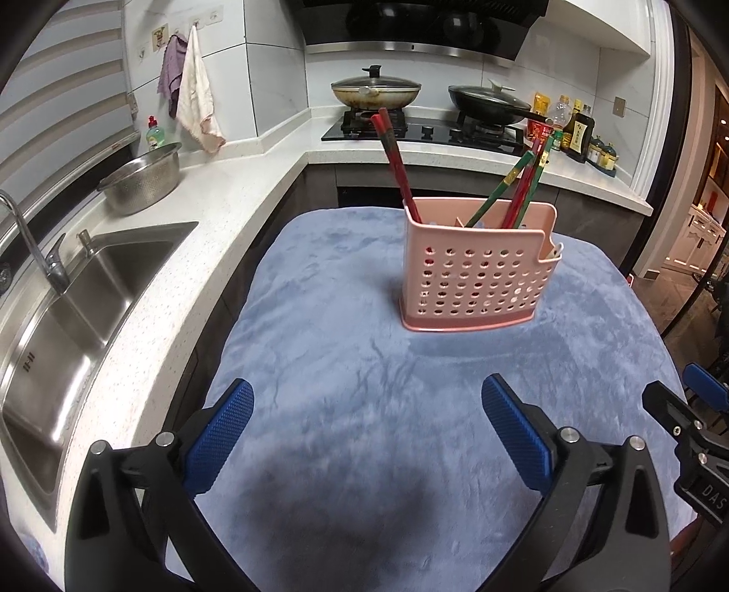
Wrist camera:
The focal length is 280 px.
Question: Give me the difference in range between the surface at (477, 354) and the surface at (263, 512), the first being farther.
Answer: ~12.1 centimeters

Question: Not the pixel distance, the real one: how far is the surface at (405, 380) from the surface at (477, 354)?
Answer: ~9.1 centimeters

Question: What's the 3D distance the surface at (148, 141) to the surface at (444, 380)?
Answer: ~101.3 centimeters

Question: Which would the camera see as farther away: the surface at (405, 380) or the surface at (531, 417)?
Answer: the surface at (405, 380)

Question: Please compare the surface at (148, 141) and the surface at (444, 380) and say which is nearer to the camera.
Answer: the surface at (444, 380)

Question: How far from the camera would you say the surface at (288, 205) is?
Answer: ~62.7 centimeters

